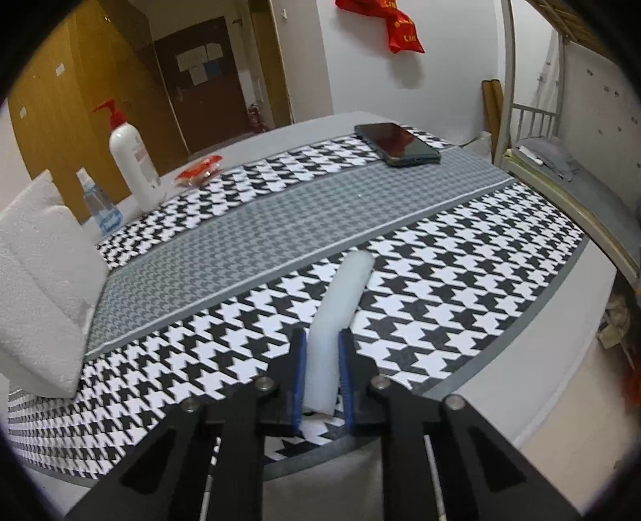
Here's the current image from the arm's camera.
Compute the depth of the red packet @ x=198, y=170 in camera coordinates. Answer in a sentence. The red packet @ x=198, y=170 lies at roughly 0.313 m from the camera.
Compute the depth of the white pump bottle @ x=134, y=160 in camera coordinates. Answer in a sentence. The distance between the lens and the white pump bottle @ x=134, y=160 is 0.247 m.
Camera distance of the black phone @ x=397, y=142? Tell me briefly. The depth of the black phone @ x=397, y=142 is 0.296 m.
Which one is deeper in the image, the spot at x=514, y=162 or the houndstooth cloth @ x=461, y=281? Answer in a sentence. For the houndstooth cloth @ x=461, y=281 versus the spot at x=514, y=162, the deeper object is the spot at x=514, y=162.
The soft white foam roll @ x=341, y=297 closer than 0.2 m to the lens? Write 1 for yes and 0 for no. 1
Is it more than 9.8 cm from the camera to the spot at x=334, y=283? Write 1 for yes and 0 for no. 1
